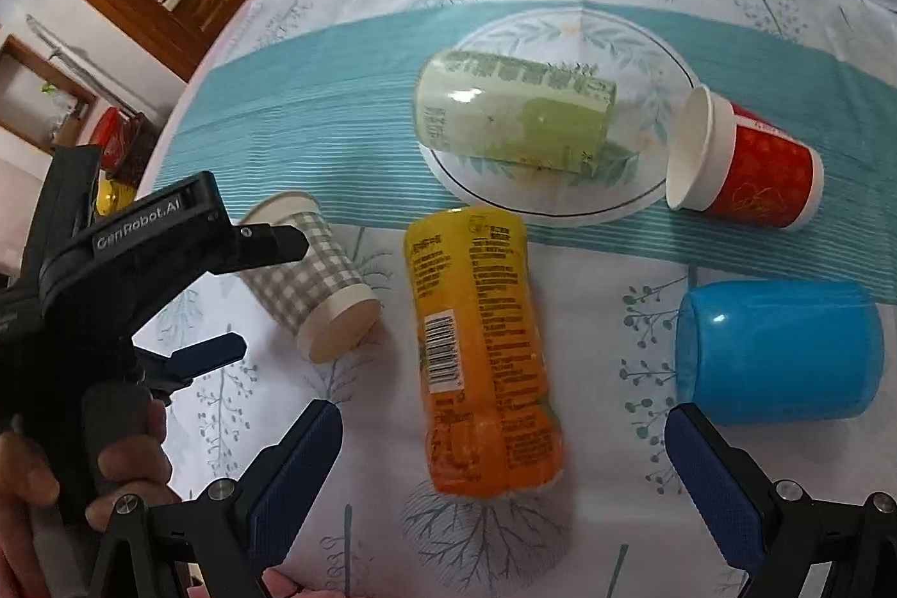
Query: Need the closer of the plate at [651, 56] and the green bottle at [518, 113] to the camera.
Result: The green bottle
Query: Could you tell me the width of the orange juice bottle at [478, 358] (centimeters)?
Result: 5.6 cm
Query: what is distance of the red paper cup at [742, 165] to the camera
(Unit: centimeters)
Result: 15.7 cm
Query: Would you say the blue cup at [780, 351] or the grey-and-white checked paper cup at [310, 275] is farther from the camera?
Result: The grey-and-white checked paper cup
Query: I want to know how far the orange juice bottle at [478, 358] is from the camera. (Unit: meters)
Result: 0.161 m
